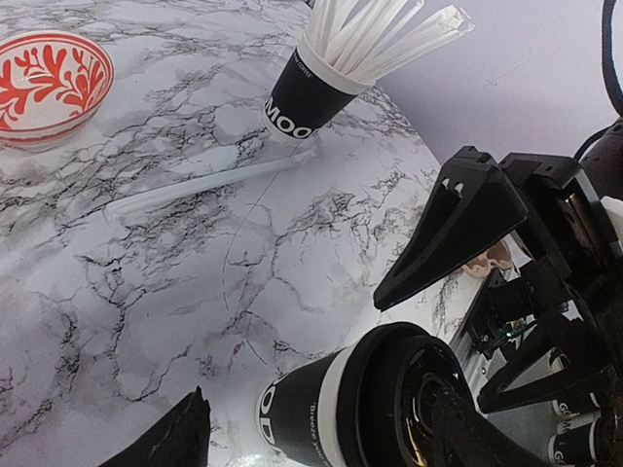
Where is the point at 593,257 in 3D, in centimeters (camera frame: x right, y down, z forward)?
(11.8, 0.7, 10.7)

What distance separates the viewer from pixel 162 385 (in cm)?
17.8

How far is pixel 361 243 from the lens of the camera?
1.142 ft

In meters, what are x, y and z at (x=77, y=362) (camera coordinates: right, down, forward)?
(-0.145, 0.074, 0.152)

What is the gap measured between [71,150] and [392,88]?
65.3 cm

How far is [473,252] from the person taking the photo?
0.373 feet

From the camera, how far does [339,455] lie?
113 millimetres

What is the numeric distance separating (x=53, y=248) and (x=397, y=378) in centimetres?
21.9

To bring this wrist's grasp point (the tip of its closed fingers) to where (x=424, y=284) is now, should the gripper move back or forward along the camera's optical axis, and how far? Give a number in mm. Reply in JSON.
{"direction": "forward", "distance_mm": 35}

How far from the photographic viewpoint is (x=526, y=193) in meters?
0.125

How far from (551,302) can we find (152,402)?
1.469 ft

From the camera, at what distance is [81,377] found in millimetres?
150

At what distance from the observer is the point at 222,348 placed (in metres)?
0.214

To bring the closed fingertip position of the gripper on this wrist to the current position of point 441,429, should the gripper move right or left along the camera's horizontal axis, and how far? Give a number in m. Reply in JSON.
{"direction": "right", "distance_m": 0.036}

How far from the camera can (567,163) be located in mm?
96

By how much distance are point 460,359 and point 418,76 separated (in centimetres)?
56.7

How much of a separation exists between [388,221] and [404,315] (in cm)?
12.0

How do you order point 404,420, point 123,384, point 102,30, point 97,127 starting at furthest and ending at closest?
point 102,30, point 97,127, point 123,384, point 404,420

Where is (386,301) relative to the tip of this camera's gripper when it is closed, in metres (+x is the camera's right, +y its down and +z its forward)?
(0.029, -0.027, 0.046)

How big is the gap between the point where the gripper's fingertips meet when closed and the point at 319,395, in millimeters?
43

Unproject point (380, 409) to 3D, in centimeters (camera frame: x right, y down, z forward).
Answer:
(2.4, 6.5, 11.4)

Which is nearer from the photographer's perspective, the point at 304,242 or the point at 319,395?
the point at 319,395

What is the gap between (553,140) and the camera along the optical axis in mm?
496

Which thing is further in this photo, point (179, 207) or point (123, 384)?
point (179, 207)

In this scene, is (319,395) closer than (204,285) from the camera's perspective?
Yes

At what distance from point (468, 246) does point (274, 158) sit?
0.829ft

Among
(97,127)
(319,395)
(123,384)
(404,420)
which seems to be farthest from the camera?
(97,127)
